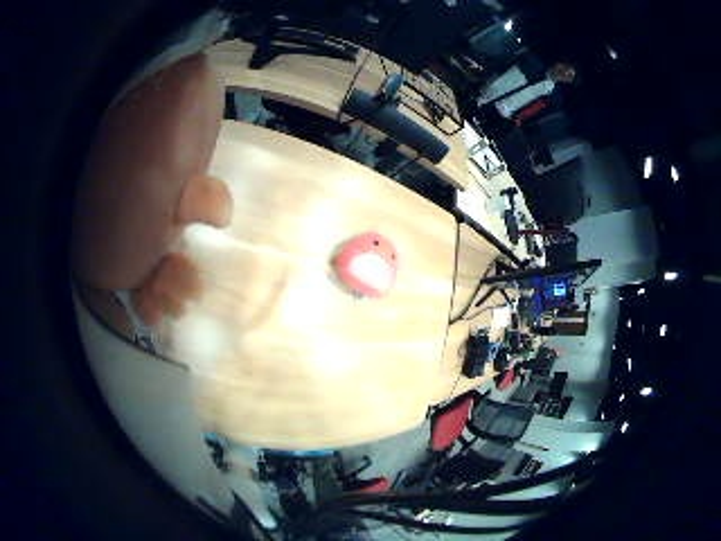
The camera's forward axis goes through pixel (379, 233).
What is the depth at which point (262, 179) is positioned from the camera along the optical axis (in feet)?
0.95

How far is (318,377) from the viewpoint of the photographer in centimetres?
28.7

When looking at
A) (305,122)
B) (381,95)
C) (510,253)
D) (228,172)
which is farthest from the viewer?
(510,253)

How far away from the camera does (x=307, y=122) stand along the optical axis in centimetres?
73.0

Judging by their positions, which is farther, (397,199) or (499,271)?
(499,271)

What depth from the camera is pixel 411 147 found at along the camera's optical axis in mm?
394

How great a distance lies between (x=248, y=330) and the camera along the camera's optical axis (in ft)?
0.80

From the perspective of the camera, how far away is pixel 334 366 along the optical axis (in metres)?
0.31

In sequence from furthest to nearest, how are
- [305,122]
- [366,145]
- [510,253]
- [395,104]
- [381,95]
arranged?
[366,145] → [510,253] → [305,122] → [395,104] → [381,95]

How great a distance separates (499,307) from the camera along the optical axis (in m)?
0.75

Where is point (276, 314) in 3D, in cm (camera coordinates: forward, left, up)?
(27.5, 18.6, -12.6)

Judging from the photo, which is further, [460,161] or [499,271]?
[499,271]

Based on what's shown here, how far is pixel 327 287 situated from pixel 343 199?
195mm

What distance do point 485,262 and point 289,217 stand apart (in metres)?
0.82

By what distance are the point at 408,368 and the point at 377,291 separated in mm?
280

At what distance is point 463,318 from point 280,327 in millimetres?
597

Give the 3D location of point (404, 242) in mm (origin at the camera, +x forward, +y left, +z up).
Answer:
(440, -75, 11)

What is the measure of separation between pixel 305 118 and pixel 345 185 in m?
0.67

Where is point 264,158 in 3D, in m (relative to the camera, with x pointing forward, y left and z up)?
(0.295, 0.238, 0.188)

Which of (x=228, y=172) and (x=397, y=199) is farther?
(x=397, y=199)

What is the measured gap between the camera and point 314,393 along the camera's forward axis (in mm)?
274

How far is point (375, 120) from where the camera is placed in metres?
0.33

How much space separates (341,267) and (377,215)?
0.18 metres
